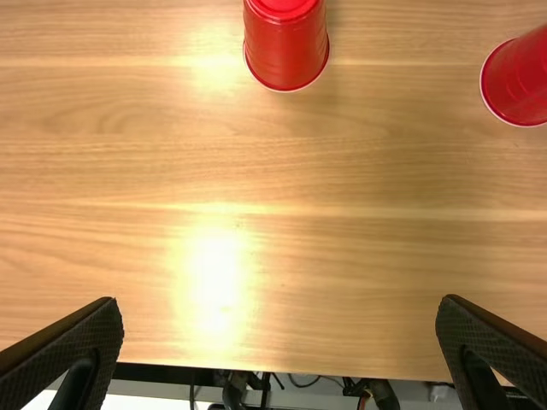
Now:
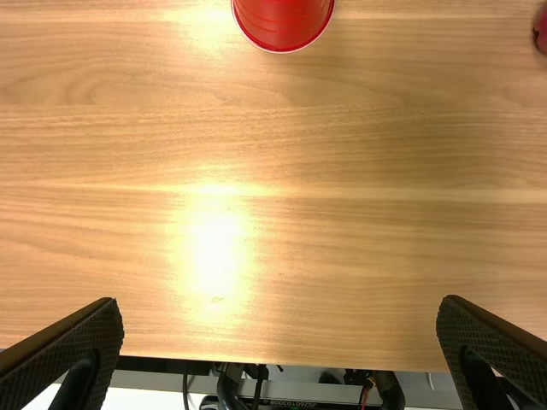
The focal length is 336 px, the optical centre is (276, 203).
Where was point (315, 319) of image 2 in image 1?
[315, 328]
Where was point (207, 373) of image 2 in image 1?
[212, 384]
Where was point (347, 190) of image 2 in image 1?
[342, 209]
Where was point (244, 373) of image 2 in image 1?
[247, 385]
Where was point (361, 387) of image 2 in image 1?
[358, 398]
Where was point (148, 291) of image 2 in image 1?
[161, 301]
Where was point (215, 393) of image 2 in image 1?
[221, 401]
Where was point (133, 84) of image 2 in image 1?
[157, 116]
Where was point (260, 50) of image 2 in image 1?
[267, 90]
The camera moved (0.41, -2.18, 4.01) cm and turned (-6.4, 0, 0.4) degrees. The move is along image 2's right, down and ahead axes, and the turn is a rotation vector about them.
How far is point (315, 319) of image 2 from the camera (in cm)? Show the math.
In image 1: (315, 328)
Lens distortion: small
Corrected for the turn = (315, 328) rotated by (6.4, 0, -0.4) degrees = (314, 287)
Parallax in y = 287 - 319 = -32 px
Pixels from centre = 287 - 203 = 84 px
Depth = (focal length * move down - pixels from centre * move ahead) / parallax = (336 * (-2.18) - 84 * 4.01) / (-32) = (-732.48 - 336.84) / (-32) = -1069.32 / (-32) = 33.4 cm
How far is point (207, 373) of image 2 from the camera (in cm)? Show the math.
In image 1: (212, 384)
Lens distortion: small
Corrected for the turn = (212, 384) rotated by (6.4, 0, -0.4) degrees = (216, 339)
Parallax in y = 339 - 373 = -34 px
Pixels from centre = 339 - 203 = 136 px
Depth = (focal length * move down - pixels from centre * move ahead) / parallax = (336 * (-2.18) - 136 * 4.01) / (-34) = (-732.48 - 545.36) / (-34) = -1277.84 / (-34) = 37.6 cm
